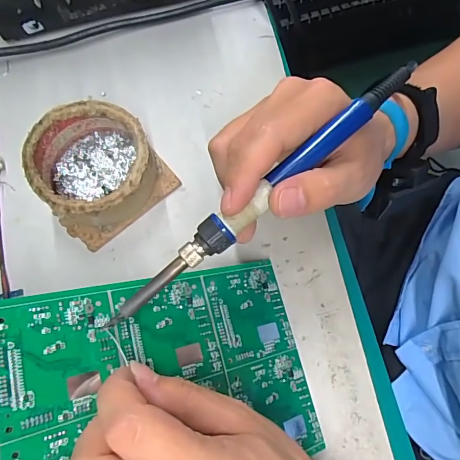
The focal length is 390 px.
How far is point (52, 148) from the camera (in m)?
0.265
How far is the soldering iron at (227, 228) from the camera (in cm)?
20.8
